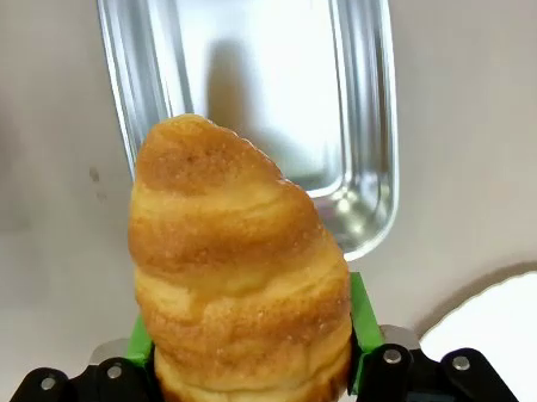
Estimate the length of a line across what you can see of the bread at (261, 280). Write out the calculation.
True size ≈ 5.3 cm
Opposite edges: (138, 298), (346, 269)
Size in pixels = sqrt((346 - 138)^2 + (298 - 269)^2) = 210 px
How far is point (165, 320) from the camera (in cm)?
9.8
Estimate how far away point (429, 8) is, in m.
0.223
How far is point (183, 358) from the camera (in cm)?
9.7
